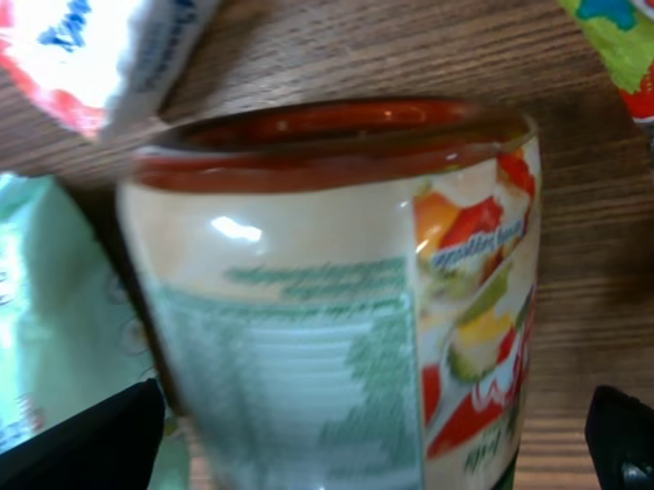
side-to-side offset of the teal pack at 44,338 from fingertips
8.6 cm left.
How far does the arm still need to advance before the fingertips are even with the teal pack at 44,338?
2.1 cm.
